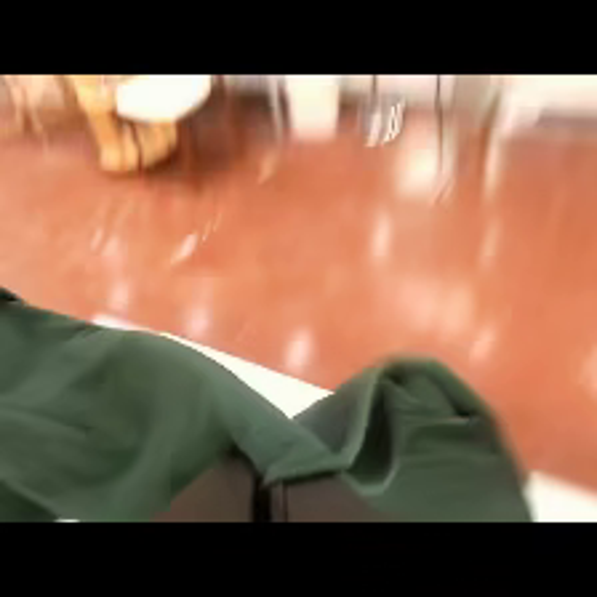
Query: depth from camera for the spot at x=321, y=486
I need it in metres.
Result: about 0.150 metres
